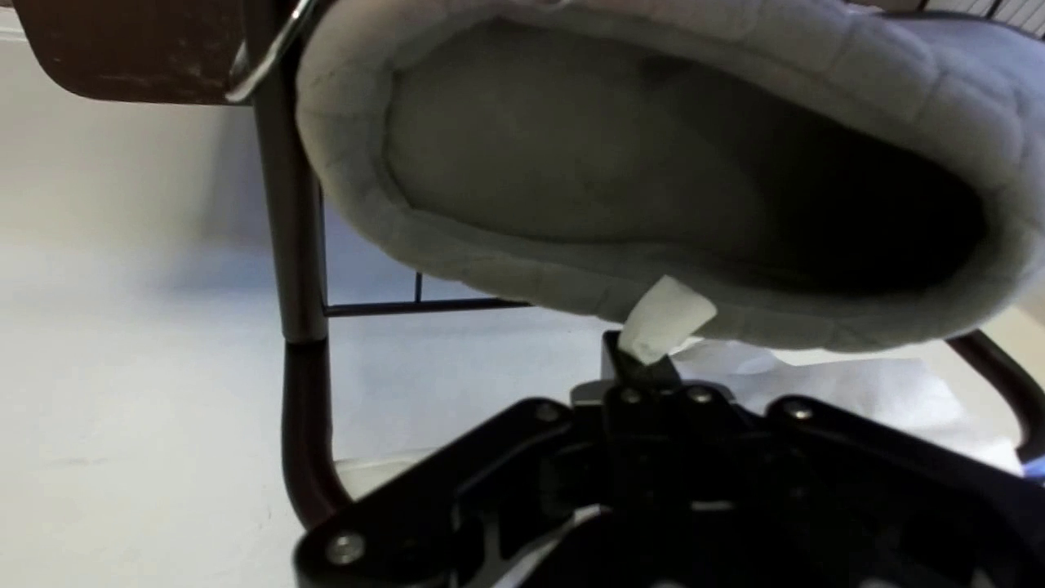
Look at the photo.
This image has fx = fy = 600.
[request] Before I do anything, I need to know how wide the white tissue is. Give it in cm. Digits only.
[reply] 1.6
[request] Tell me the distance between the camera and the white tissue. Give it in cm. Digits only.
[reply] 15.3
[request] I'd like the real length of the white tissue, please. Give it in cm. Digits only.
[reply] 2.4
